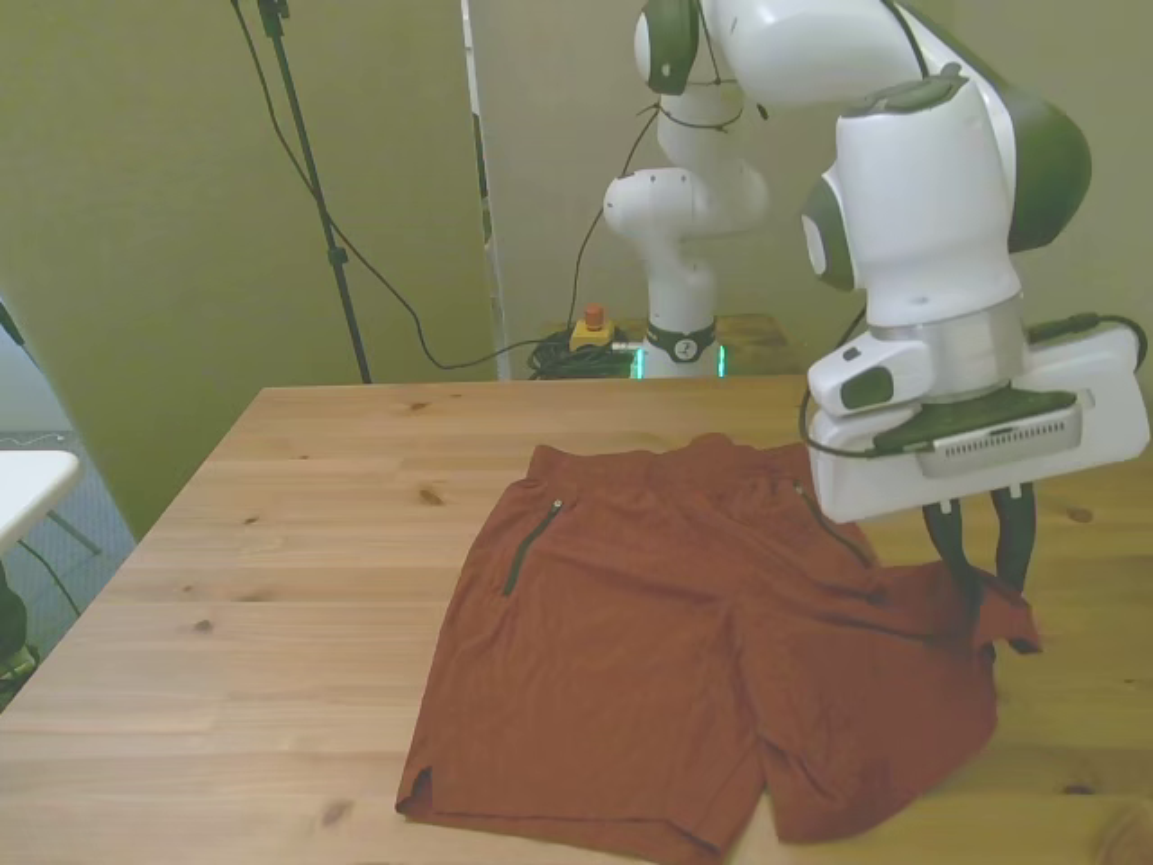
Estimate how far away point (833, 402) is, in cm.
43.9
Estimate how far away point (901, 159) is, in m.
0.387
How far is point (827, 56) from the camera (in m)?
0.579
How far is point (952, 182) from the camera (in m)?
0.382
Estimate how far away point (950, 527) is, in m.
0.471
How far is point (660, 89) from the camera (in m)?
0.780
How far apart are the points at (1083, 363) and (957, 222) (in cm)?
12.4
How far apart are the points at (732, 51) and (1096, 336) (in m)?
0.383
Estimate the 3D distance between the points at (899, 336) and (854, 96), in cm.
29.3
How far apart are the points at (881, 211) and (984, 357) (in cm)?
10.2
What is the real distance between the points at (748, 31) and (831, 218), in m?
0.245
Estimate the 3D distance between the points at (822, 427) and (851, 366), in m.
0.042
